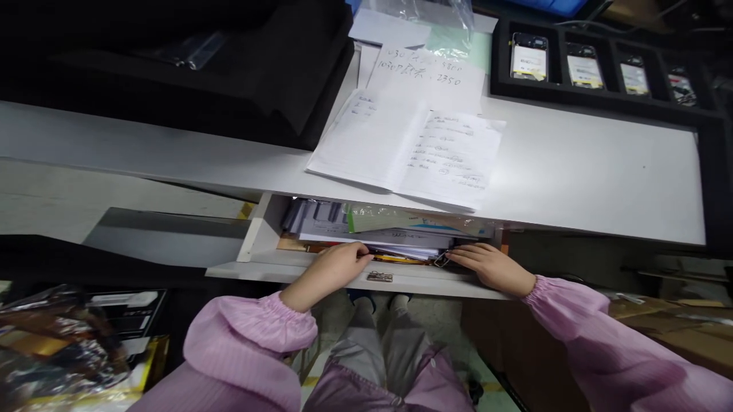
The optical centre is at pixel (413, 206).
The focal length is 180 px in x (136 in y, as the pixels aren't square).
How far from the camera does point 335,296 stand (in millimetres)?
986

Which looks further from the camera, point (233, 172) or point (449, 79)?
point (449, 79)

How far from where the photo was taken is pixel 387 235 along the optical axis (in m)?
0.382

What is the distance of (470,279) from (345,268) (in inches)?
9.07

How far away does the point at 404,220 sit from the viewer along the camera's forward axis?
0.361m

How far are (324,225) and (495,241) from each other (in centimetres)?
35.3

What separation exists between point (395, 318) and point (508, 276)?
27.80 inches

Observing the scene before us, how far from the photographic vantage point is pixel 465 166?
28.0cm

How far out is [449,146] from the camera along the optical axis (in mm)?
285

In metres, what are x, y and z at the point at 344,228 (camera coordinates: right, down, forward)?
(-0.141, 0.060, 0.371)

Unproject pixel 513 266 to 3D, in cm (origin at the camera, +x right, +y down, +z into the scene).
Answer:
(16.7, 13.3, 30.5)

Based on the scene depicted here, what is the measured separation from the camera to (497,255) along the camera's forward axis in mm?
315

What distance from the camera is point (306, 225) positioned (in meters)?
0.359

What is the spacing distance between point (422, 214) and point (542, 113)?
13.55 inches

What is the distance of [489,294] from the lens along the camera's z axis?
11.72 inches

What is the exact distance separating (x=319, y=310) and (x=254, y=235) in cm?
94.8

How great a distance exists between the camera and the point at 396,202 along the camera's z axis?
10.44 inches

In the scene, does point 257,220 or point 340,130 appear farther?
point 257,220

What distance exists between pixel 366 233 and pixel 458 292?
21.8 cm

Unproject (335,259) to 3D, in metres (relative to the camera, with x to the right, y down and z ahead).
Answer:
(-0.110, 0.099, 0.255)
